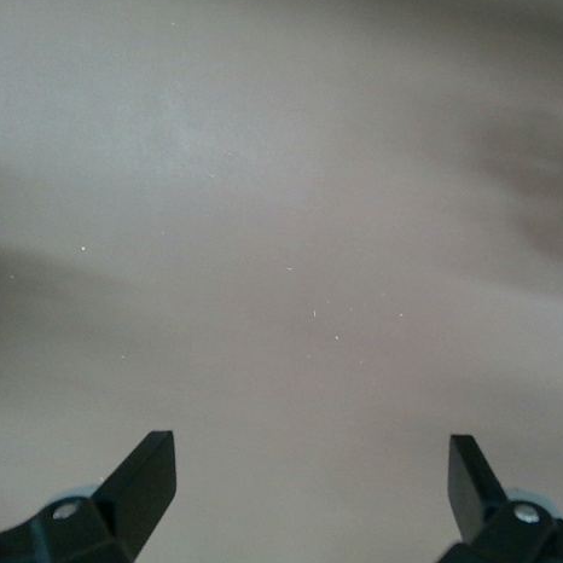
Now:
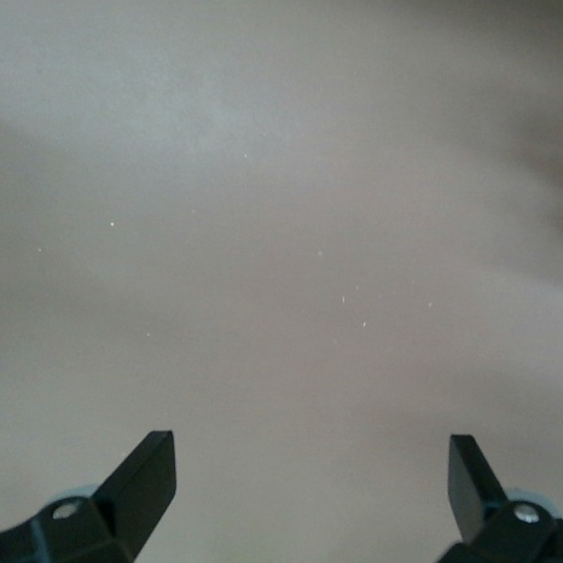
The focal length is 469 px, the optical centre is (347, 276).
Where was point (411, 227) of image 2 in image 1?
[378, 239]
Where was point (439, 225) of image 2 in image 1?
[405, 236]
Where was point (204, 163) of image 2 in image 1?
[172, 185]
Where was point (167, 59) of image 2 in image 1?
[131, 85]
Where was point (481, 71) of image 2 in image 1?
[439, 84]
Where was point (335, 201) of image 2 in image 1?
[302, 216]
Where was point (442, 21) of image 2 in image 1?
[398, 37]
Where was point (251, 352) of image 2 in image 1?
[226, 370]
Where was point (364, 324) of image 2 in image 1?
[336, 337]
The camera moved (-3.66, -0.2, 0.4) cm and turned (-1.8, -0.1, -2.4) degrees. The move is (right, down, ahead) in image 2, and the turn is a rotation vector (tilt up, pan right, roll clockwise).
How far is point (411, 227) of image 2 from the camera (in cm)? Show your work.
In image 1: (378, 239)
Lens distortion: small
With the camera's turn undone = (378, 239) rotated by (1.8, 0.1, 2.4) degrees = (381, 225)
Parallax in x = 381 - 411 = -30 px
Pixels from centre = 381 - 347 = 34 px
Depth = (focal length × move right - pixels from centre × move ahead) / parallax = (469 × (-3.66) - 34 × 0.4) / (-30) = (-1716.54 - 13.6) / (-30) = -1730.14 / (-30) = 57.7 cm
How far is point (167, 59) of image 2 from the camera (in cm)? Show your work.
In image 1: (131, 85)
Lens distortion: small
With the camera's turn undone = (131, 85) rotated by (1.8, 0.1, 2.4) degrees = (138, 59)
Parallax in x = 138 - 167 = -29 px
Pixels from centre = 138 - 347 = -209 px
Depth = (focal length × move right - pixels from centre × move ahead) / parallax = (469 × (-3.66) - (-209) × 0.4) / (-29) = (-1716.54 - (-83.6)) / (-29) = -1632.94 / (-29) = 56.3 cm
